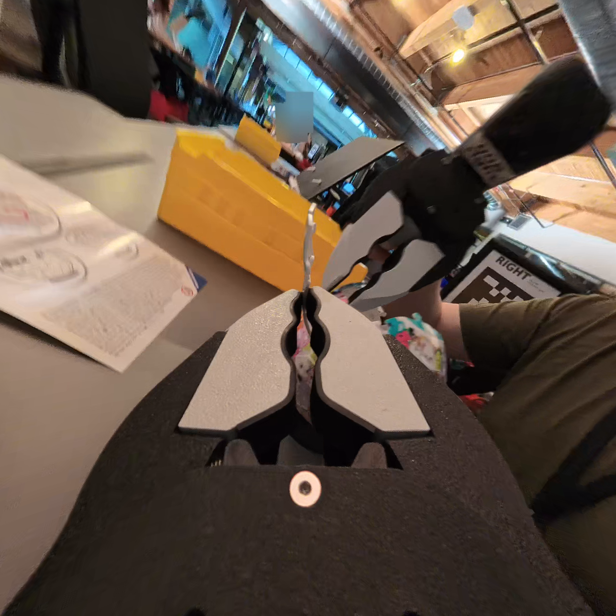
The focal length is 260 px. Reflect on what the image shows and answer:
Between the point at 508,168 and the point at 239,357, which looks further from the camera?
the point at 508,168

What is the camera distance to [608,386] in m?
0.305

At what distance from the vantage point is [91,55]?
0.804m

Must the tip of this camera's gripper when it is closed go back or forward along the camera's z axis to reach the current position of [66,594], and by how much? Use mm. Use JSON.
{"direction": "back", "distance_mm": 106}

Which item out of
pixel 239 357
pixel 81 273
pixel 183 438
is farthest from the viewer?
pixel 81 273

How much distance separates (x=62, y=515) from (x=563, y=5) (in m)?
3.240

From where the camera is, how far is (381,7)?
430.4 cm

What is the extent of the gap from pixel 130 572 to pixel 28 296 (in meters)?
0.194

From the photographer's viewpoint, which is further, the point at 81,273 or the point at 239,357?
the point at 81,273

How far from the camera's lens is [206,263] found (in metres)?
0.318

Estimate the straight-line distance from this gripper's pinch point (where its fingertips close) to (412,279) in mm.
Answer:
97

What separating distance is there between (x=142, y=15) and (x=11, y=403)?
1545mm

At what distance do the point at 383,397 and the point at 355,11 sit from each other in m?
6.657

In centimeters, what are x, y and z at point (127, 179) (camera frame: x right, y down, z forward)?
(-24.7, -17.6, 35.4)

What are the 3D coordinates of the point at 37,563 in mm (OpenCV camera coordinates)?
(-99, 94, 95)

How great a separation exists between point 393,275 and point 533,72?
5032 mm

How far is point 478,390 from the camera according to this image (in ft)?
3.003

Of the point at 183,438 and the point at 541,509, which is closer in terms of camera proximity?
the point at 183,438

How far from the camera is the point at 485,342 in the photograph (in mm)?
425

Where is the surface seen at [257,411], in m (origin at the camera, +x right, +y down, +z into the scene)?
(-0.013, 0.027, 0.068)

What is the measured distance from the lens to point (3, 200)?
200mm

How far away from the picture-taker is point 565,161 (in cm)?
420.7

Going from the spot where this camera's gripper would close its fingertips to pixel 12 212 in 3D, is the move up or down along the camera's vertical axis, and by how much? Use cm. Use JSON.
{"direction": "up", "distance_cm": 6.4}

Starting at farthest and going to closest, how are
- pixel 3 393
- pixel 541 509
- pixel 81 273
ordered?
pixel 541 509 > pixel 81 273 > pixel 3 393

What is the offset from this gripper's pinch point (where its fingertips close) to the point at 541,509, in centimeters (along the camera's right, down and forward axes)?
(26.7, 23.8, 15.1)

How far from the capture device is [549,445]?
31.5 cm

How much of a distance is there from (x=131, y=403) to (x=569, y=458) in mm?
442
